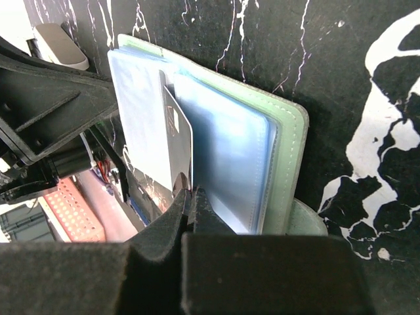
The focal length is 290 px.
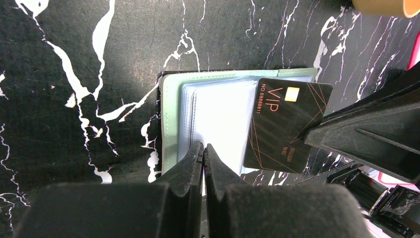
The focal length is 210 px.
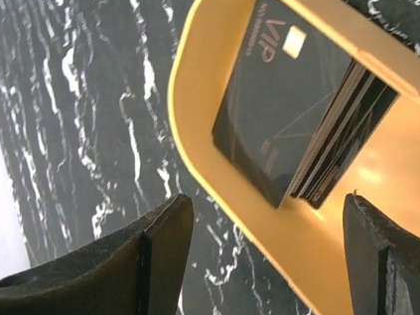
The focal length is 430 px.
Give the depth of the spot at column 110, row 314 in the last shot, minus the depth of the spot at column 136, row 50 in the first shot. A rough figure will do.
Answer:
-10 cm
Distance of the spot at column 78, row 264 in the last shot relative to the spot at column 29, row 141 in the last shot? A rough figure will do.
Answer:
48 cm
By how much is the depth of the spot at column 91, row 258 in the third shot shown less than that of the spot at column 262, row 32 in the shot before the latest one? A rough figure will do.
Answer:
6 cm
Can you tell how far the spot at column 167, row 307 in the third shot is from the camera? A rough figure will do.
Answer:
12 cm
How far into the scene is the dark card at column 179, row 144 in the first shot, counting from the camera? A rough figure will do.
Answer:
15 cm
